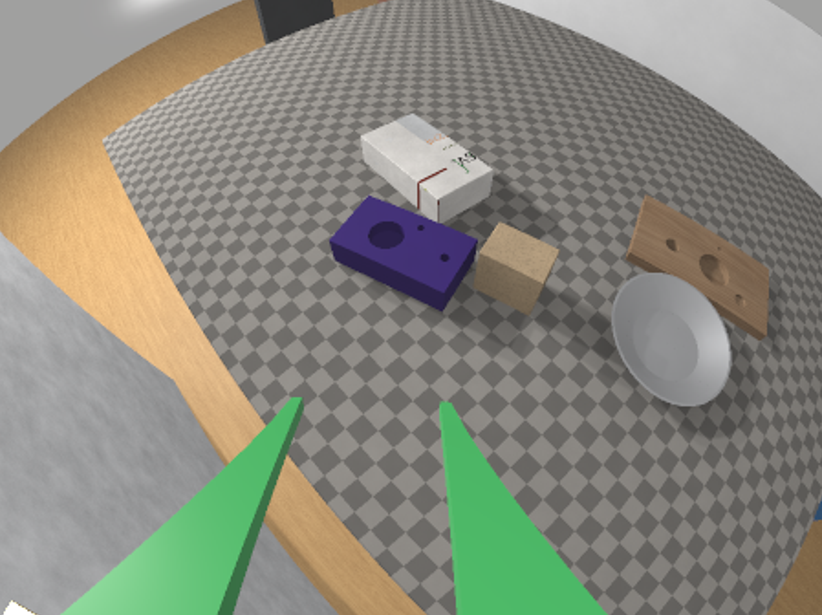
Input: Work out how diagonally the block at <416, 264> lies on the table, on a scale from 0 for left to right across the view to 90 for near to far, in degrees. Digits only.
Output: 30
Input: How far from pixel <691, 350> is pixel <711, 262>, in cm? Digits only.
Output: 14.5
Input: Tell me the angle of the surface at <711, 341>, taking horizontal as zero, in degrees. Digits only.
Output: 34
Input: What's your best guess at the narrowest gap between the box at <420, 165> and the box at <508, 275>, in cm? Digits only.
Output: 7.0
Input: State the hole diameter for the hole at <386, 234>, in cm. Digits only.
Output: 3.7
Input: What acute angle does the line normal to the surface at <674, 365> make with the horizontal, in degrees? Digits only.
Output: 90
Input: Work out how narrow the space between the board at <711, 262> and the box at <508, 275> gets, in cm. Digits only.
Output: 11.3
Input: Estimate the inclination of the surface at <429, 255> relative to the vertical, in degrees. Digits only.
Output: 90
